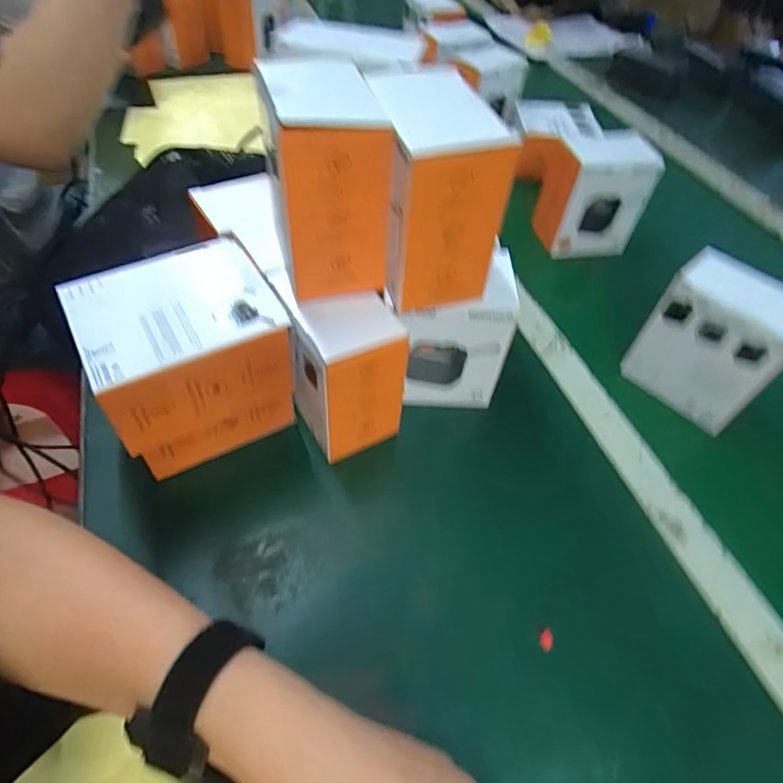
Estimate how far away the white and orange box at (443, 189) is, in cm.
34.3
